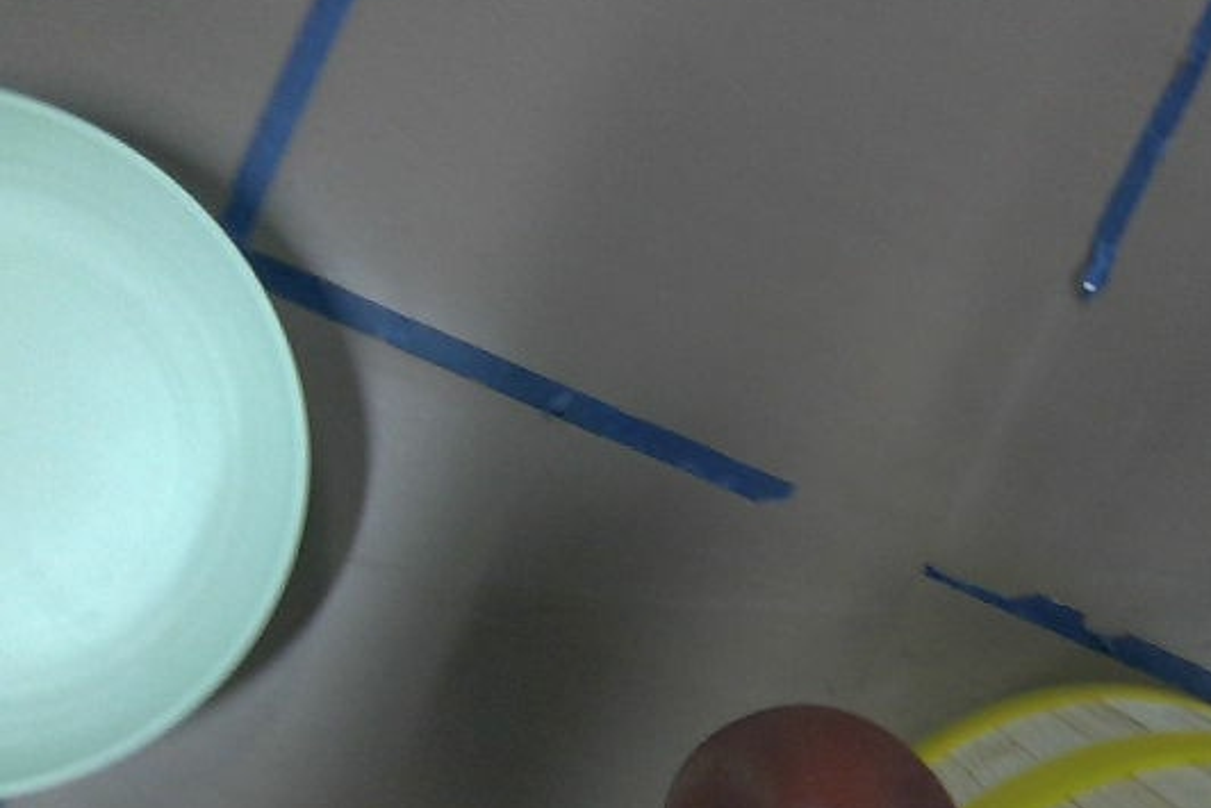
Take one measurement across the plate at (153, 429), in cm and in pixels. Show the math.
Real span ≈ 15.8 cm
Edge pixels: (153, 167), (153, 738)
Span in the image = 738 − 167 = 571 px
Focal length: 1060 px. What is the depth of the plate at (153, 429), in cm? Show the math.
Distance from the camera = focal length × real span ÷ span in the image = 1060 × 15.8 ÷ 571 = 29.3 cm
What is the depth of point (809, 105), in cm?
32.0
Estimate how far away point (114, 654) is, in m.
0.312
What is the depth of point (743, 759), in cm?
16.4
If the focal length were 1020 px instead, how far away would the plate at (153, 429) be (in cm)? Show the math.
Distance from the camera = focal length × real span ÷ span in the image = 1020 × 15.8 ÷ 571 = 28.2 cm
